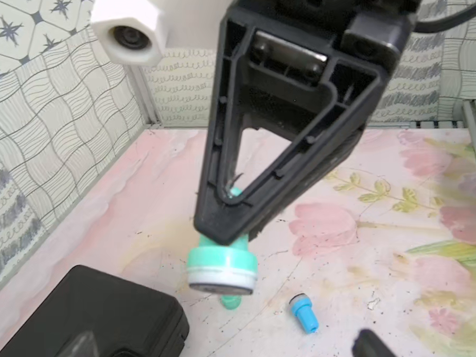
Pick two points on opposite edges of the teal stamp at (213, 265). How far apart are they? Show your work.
Actual span ≈ 2.4 cm
Edges: (187, 265), (257, 265)
Apparent span = 257 - 187 = 70 px
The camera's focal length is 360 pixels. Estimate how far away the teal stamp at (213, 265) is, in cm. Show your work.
Depth = focal length * actual span / apparent span = 360 * 2.4 / 70 = 12.3 cm
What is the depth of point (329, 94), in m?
0.127
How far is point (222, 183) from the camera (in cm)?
12.8
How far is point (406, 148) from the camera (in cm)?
62.3
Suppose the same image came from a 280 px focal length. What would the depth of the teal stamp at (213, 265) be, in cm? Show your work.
Depth = focal length * actual span / apparent span = 280 * 2.4 / 70 = 9.6 cm
